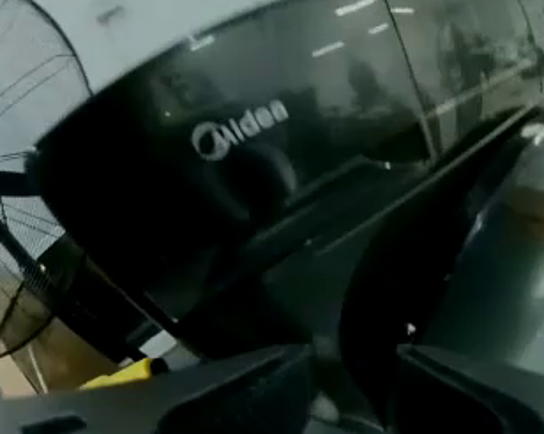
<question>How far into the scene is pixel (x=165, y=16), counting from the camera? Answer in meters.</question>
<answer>0.699 meters</answer>
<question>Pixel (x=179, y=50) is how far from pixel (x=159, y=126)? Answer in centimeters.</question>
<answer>3.7 centimeters</answer>
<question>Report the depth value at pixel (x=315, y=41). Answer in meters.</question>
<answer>0.122 meters</answer>
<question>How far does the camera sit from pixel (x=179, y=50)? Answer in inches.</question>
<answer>4.6 inches</answer>
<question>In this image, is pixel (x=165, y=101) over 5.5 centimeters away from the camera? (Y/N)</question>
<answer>Y</answer>
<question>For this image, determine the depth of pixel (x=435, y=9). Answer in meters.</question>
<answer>0.113 meters</answer>
